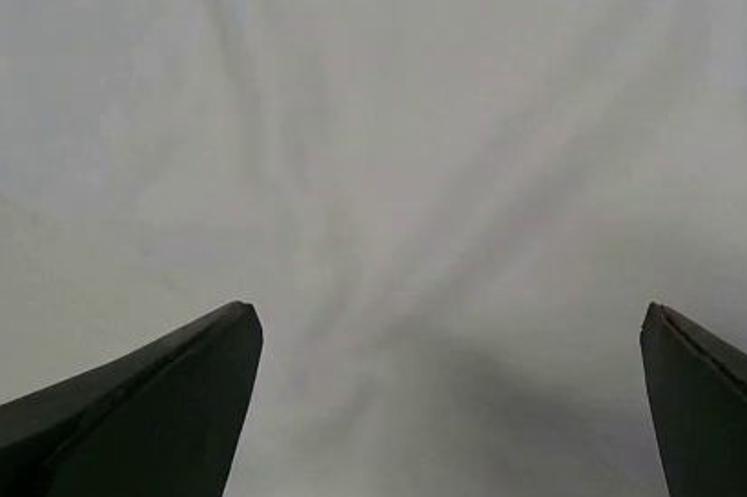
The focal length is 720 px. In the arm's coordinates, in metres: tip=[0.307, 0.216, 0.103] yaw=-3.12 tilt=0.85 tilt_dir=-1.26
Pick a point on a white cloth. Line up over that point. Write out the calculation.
White cloth: at (449, 81)
Spot straight below the gripper: (546, 270)
Offset right in the image ≈ -0.034 m
Offset up in the image ≈ 0.063 m
Image right, in the arm's axes = (cos(yaw), sin(yaw)) = (cos(-3.12), sin(-3.12)) = (-1.000, -0.022)
Image up, in the arm's axes = (-sin(yaw), cos(yaw)) = (0.022, -1.000)
Move = offset right × image right + offset up × image up = -0.034 × (-1.000, -0.022) + 0.063 × (0.022, -1.000) = (0.035, -0.062) m
Target = tip + move = (0.307, 0.216) + (0.035, -0.062) = (0.342, 0.154) m
Distance to move = √(0.035² + (-0.062)²) = 0.071 m
Already lined up (within 0.02 m)? 0.071 ≥ 0.02, so no
